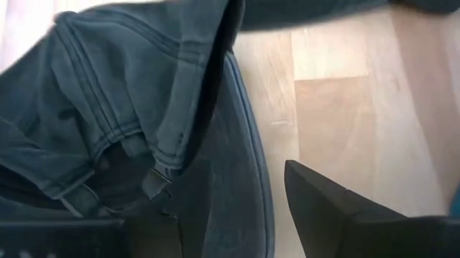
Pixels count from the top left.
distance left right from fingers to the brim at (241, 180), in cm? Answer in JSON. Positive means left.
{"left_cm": 0.3}

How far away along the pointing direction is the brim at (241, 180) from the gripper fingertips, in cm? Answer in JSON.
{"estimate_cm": 1.3}

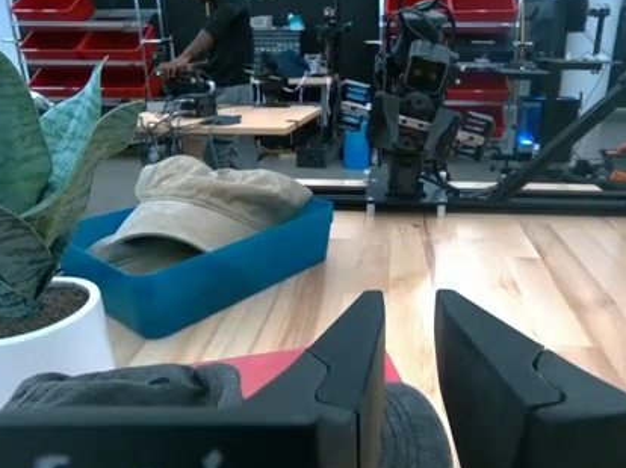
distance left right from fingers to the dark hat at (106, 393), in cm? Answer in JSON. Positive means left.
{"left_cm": 12.2}

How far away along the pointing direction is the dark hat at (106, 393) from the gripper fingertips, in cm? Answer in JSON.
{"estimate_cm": 7.5}

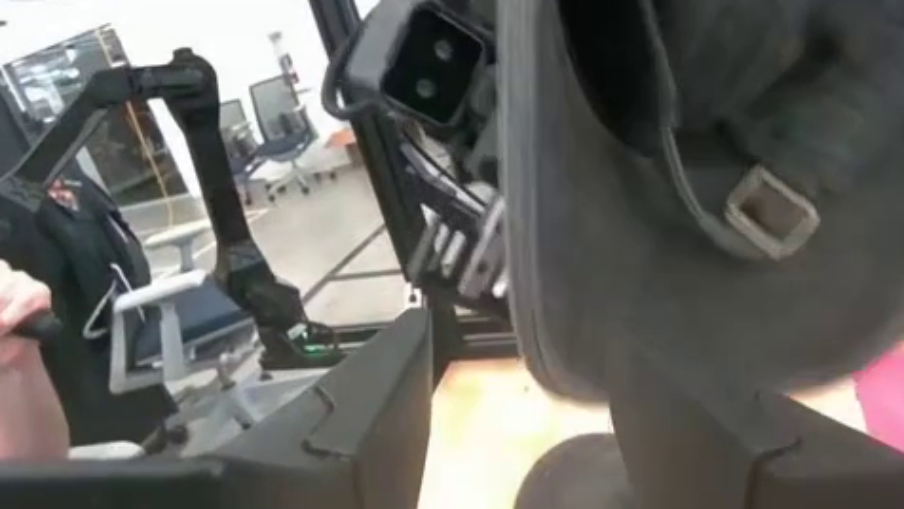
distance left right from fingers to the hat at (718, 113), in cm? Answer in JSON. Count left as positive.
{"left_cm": -6.7}

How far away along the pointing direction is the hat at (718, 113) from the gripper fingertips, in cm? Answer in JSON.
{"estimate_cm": 9.2}

